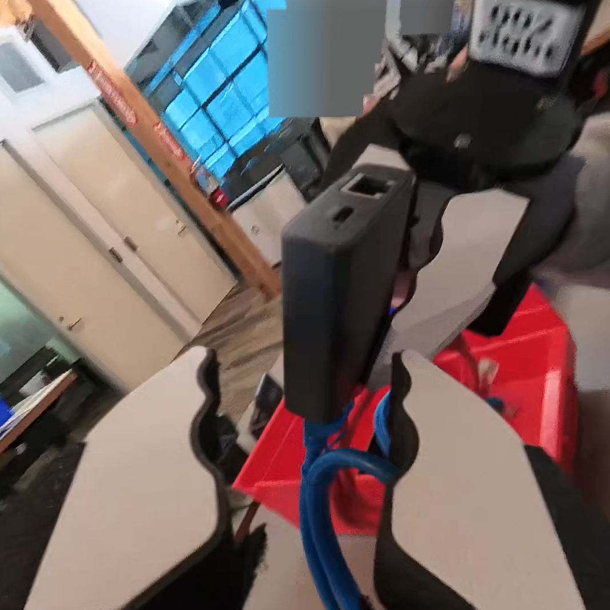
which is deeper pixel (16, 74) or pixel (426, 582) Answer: Pixel (16, 74), it's more distant.
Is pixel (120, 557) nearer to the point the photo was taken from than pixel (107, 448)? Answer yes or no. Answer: yes
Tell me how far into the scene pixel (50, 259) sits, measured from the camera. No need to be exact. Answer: Looks like 424 cm.
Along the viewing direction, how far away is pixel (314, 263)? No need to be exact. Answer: About 11 cm from the camera.
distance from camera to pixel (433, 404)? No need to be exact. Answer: The camera is 10 cm from pixel (433, 404).
